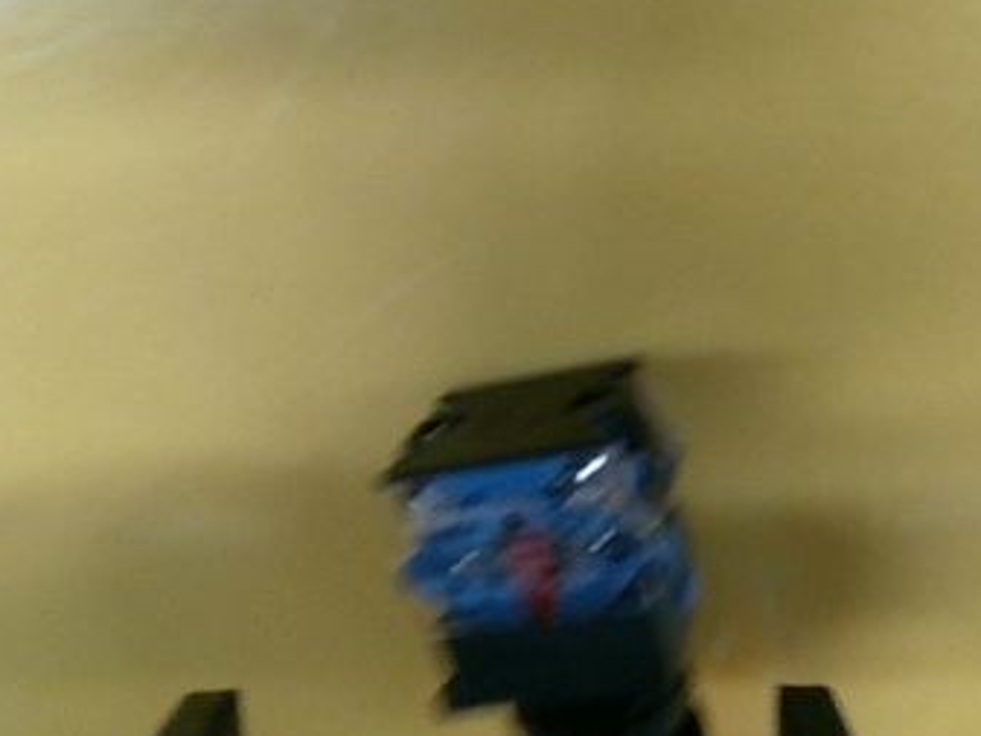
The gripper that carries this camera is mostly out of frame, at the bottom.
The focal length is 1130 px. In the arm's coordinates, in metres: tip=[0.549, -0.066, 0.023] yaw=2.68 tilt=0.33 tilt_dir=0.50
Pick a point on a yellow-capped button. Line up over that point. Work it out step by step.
Yellow-capped button: at (551, 615)
Where the gripper would land: (509, 722)
Gap right in the image: about 0.007 m
Gap up in the image: about 0.022 m
Image right, in the arm's axes = (cos(yaw), sin(yaw)) = (cos(2.68), sin(2.68)) = (-0.895, 0.445)
Image up, in the arm's axes = (-sin(yaw), cos(yaw)) = (-0.445, -0.895)
Move = gap right * image right + gap up * image up = 0.007 * (-0.895, 0.445) + 0.022 * (-0.445, -0.895) = (-0.016, -0.017) m
Goal = tip + move = (0.549, -0.066) + (-0.016, -0.017) = (0.533, -0.083) m
Length of the move = sqrt((-0.016)^2 + (-0.017)^2) = 0.023 m
Lined up to begin with (within 0.02 m)? 0.023 >= 0.02, so no
